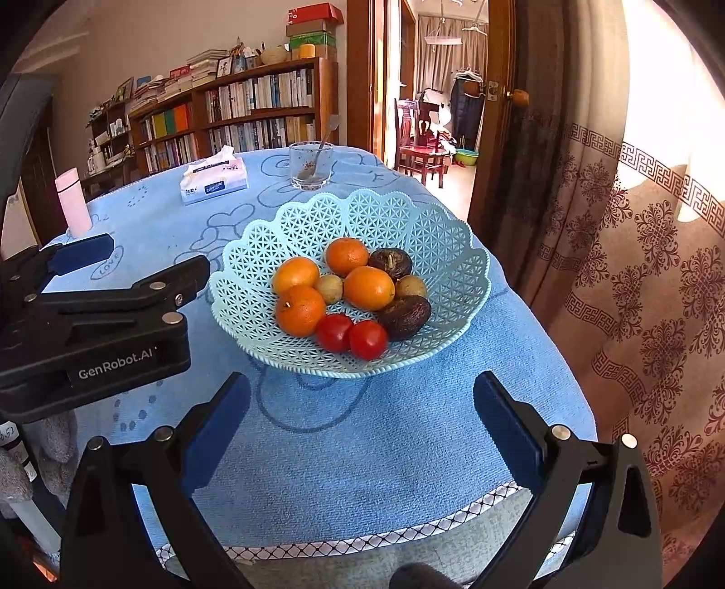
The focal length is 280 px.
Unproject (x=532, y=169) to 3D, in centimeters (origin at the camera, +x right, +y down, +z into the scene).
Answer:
(62.5, -46.1, 78.6)

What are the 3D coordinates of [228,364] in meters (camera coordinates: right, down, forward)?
(-0.100, 0.052, 0.192)

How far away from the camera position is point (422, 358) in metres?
0.138

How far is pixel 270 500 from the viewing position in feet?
0.387

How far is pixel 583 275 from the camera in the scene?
19.77 inches

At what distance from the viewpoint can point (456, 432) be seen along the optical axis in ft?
0.473

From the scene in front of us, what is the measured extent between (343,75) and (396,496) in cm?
159.0

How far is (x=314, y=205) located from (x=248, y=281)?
0.358ft

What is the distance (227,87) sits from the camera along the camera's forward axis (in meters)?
1.092

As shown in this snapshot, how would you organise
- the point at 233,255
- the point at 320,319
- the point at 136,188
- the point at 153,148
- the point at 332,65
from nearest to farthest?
the point at 320,319 < the point at 233,255 < the point at 136,188 < the point at 332,65 < the point at 153,148

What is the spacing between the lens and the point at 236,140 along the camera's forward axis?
1303 millimetres

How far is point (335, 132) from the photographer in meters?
1.253

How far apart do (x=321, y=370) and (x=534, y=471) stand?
10.4cm

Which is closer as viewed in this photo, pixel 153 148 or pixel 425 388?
pixel 425 388

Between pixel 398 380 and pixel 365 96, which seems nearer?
pixel 398 380

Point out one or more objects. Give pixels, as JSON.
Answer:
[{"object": "curtain", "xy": [643, 290]}]

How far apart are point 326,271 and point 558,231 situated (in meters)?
0.770

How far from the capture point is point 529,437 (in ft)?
0.209
